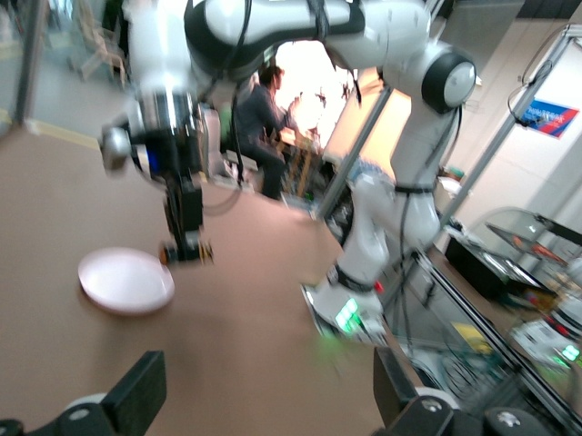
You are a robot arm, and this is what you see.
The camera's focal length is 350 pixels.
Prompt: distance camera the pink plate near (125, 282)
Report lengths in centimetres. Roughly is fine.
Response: It's 74 centimetres away.

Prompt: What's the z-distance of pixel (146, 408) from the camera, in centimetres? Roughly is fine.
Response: 13 centimetres from the camera.

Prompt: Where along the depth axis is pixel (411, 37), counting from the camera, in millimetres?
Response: Roughly 574 millimetres from the viewpoint.

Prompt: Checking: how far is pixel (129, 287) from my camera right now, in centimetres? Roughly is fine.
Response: It's about 73 centimetres away.

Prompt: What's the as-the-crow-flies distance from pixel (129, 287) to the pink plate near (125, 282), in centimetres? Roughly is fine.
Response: Approximately 2 centimetres.

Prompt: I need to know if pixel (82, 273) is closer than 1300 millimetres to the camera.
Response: Yes.

